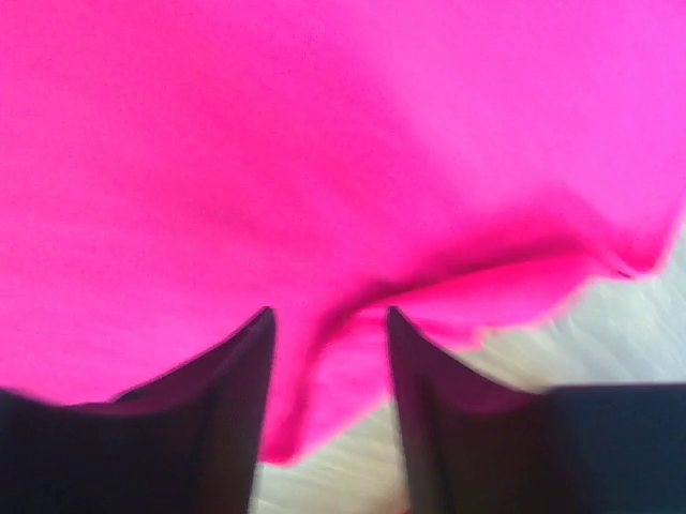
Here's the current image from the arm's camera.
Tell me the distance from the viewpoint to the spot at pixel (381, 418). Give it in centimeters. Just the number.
26.2
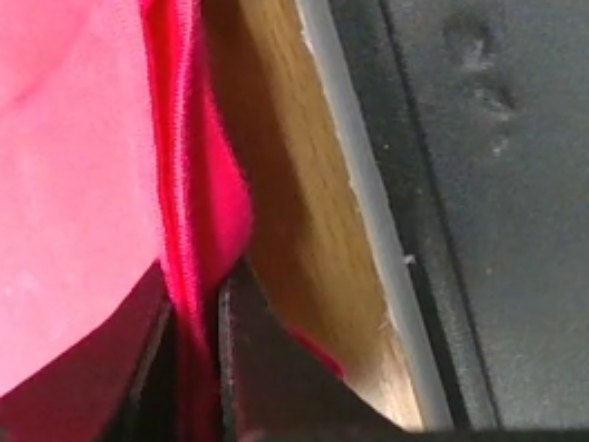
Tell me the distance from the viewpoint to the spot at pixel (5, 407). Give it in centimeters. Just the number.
8.3
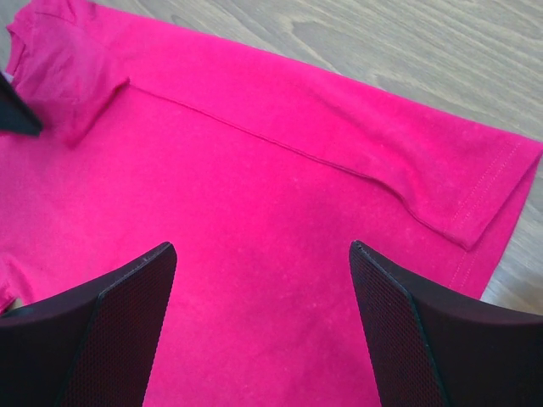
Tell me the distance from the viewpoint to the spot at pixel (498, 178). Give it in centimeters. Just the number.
24.5
